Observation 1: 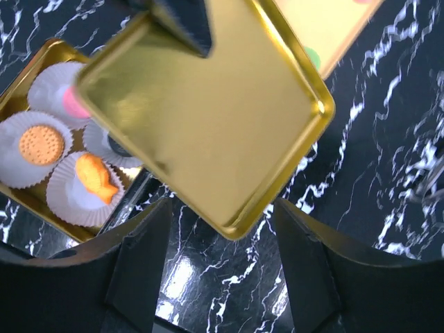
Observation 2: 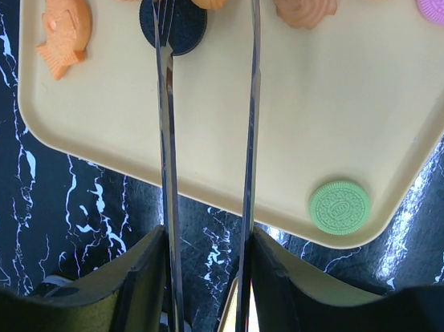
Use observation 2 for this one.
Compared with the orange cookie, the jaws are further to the left in the image.
